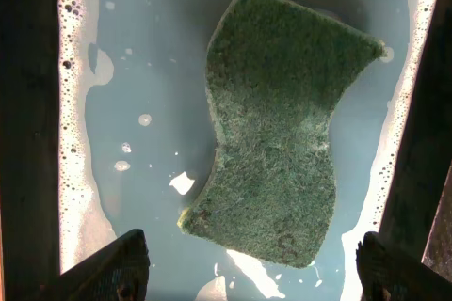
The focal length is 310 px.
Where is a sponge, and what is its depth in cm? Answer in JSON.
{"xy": [275, 130], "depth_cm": 13.6}
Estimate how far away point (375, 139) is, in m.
0.160
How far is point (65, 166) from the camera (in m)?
0.156
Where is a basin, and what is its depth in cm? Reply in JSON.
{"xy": [21, 138], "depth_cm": 12.8}
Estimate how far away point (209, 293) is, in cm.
18.1
